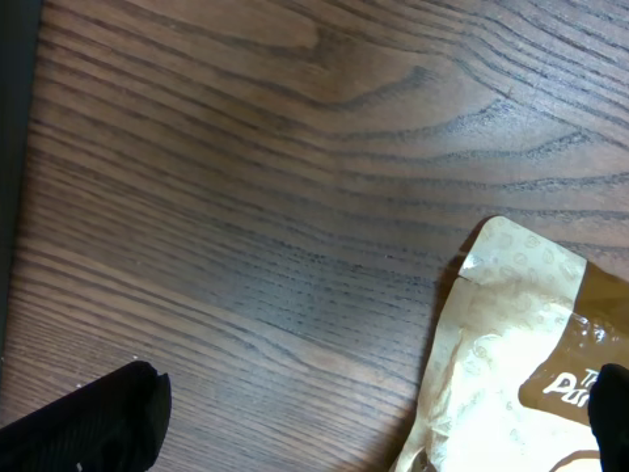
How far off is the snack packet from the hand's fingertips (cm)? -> roughly 11.1 cm
